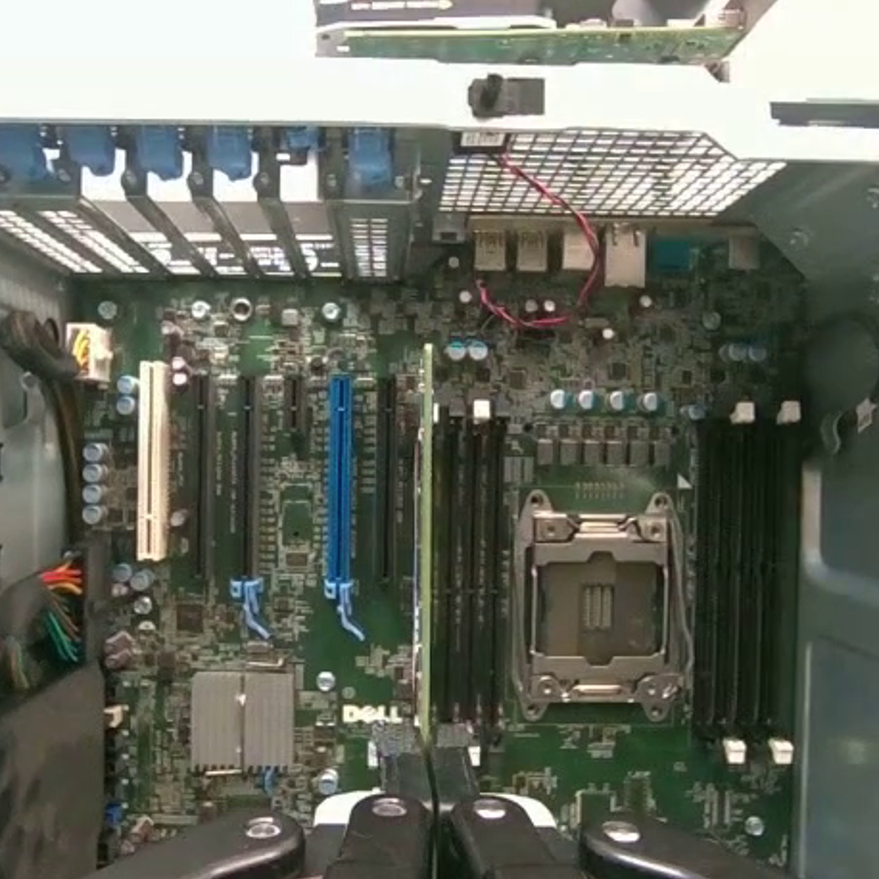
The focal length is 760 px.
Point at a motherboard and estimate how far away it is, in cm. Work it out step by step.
Pixel: (321, 451)
Edge pixels: (114, 544), (781, 550)
Apparent span = sqrt((781 - 114)^2 + (550 - 544)^2) = 667 px
Physical span: about 29.8 cm
Depth = focal length * physical span / apparent span = 760 * 29.8 / 667 = 34.0 cm
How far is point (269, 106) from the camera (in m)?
0.187
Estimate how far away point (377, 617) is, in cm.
33.8
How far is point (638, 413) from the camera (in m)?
0.338
